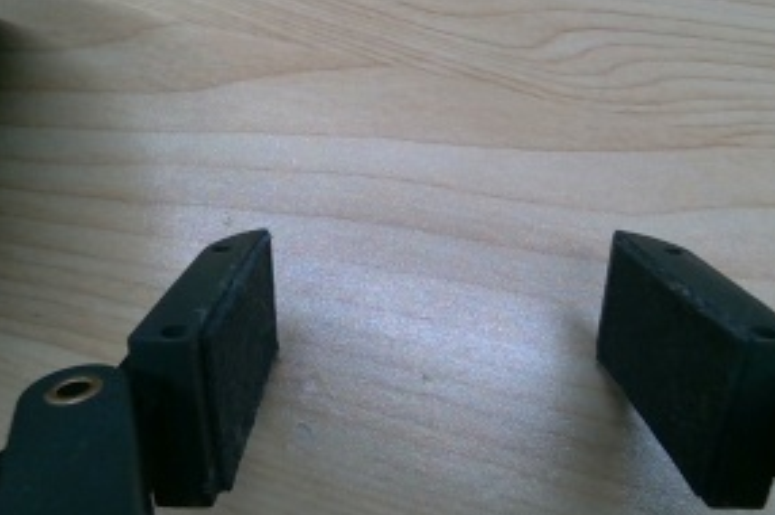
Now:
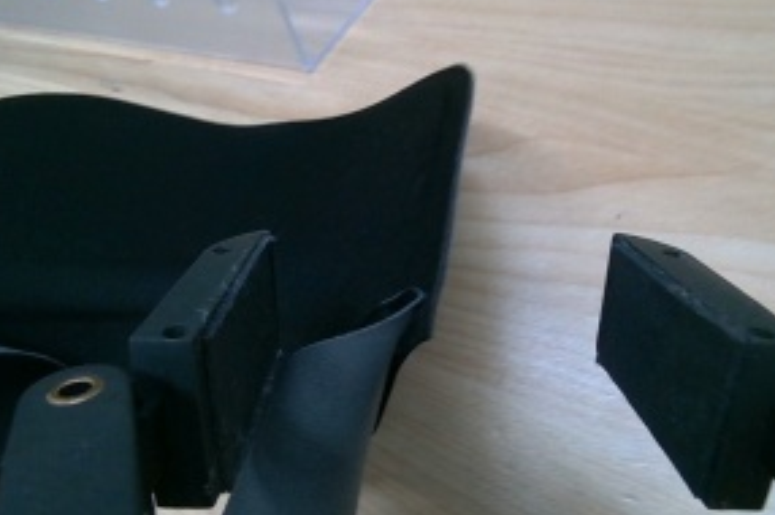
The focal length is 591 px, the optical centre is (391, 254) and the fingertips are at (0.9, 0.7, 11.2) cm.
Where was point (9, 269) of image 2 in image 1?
out of view
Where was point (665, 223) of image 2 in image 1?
[314, 124]
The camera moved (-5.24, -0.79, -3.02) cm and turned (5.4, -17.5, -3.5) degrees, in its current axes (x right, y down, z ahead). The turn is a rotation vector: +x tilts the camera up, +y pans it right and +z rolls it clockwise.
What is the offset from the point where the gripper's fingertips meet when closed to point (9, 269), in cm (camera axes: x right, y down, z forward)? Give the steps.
In image 1: out of view, so can't triangulate
Depth by eye ≈ 19.9 cm
Right of the camera = (x - centre x) · depth / focal length = (9 - 391) · 19.9 / 591 = -12.9 cm
Down from the camera = (y - centre y) · depth / focal length = (269 - 254) · 19.9 / 591 = 0.5 cm
Offset = (right, down, depth) - fingertips = (-12.9, 0.5, 19.9) - (0.9, 0.7, 11.2) = (-13.8, -0.2, 8.7) cm
Between the fingers? no
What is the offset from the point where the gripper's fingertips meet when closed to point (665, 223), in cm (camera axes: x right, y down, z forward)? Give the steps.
In image 1: (314, 124)
Lens distortion: small
Without the rotation = (314, 124) rotated by (-5.4, 17.5, 3.5) degrees = (502, 182)
Shift in x = 502 - 665 = -163 px
Pixels from centre = 502 - 391 = 111 px
Depth = (focal length · move right - pixels from centre · move ahead) / shift = (591 · (-5.24) - 111 · (-3.02)) / (-163) = (-3096.84 - (-335.22)) / (-163) = -2761.62 / (-163) = 16.9 cm
Right of the camera = (x - centre x) · depth / focal length = (665 - 391) · 16.9 / 591 = 7.8 cm
Down from the camera = (y - centre y) · depth / focal length = (223 - 254) · 16.9 / 591 = -0.9 cm
Offset = (right, down, depth) - fingertips = (7.8, -0.9, 16.9) - (0.9, 0.7, 11.2) = (6.9, -1.6, 5.7) cm
Between the fingers? no
